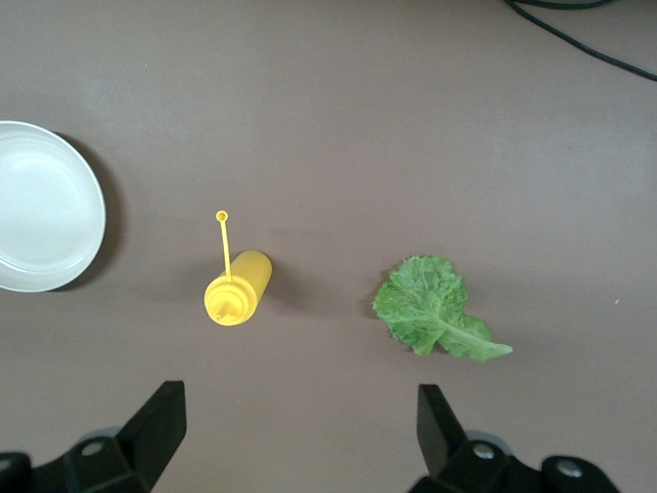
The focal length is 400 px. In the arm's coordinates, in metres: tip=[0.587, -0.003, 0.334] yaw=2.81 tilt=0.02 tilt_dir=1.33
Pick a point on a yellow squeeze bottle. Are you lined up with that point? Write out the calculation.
Yellow squeeze bottle: at (233, 295)
Where the gripper would land: (319, 260)
Error right in the image ≈ -0.072 m
Error up in the image ≈ -0.006 m
Image right, in the arm's axes = (cos(yaw), sin(yaw)) = (cos(2.81), sin(2.81)) = (-0.946, 0.326)
Image up, in the arm's axes = (-sin(yaw), cos(yaw)) = (-0.326, -0.946)
Move = error right * image right + error up * image up = -0.072 * (-0.946, 0.326) + (-0.006) * (-0.326, -0.946) = (0.070, -0.018) m
Target = tip + move = (0.587, -0.003) + (0.070, -0.018) = (0.657, -0.021) m
Length of the move = sqrt(0.070^2 + (-0.018)^2) = 0.072 m
Lined up (within 0.02 m)? 0.072 >= 0.02, so no
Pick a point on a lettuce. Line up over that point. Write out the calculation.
Lettuce: at (421, 302)
Where the gripper would land: (319, 260)
Error right in the image ≈ 0.123 m
Error up in the image ≈ -0.051 m
Image right, in the arm's axes = (cos(yaw), sin(yaw)) = (cos(2.81), sin(2.81)) = (-0.946, 0.326)
Image up, in the arm's axes = (-sin(yaw), cos(yaw)) = (-0.326, -0.946)
Move = error right * image right + error up * image up = 0.123 * (-0.946, 0.326) + (-0.051) * (-0.326, -0.946) = (-0.100, 0.088) m
Target = tip + move = (0.587, -0.003) + (-0.100, 0.088) = (0.487, 0.085) m
Length of the move = sqrt((-0.100)^2 + 0.088^2) = 0.133 m
Lined up before the move (within 0.02 m)? 0.133 >= 0.02, so no
